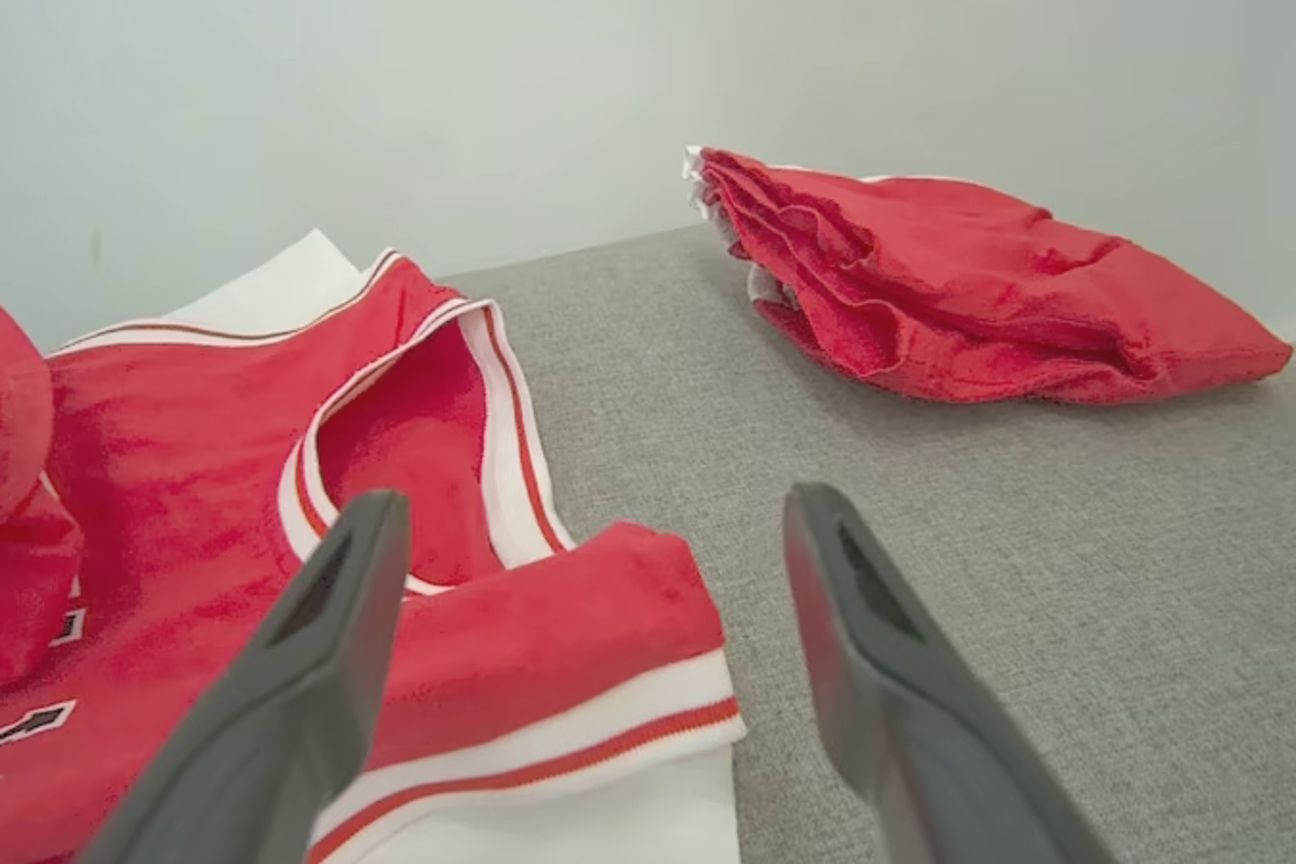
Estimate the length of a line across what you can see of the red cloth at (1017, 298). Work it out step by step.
Real size ≈ 16.7 cm
Opposite edges: (753, 265), (1267, 330)
Size in pixels = √((1267 − 753)² + (330 − 265)²) = 518 px
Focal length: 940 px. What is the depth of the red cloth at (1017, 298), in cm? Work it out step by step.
Distance = focal length × real size / size in pixels = 940 × 16.7 / 518 = 30.3 cm
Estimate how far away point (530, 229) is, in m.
0.626
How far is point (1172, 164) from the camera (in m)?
0.698
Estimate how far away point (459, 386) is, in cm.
30.6
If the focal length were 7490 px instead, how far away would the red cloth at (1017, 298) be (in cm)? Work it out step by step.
Distance = focal length × real size / size in pixels = 7490 × 16.7 / 518 = 241.5 cm
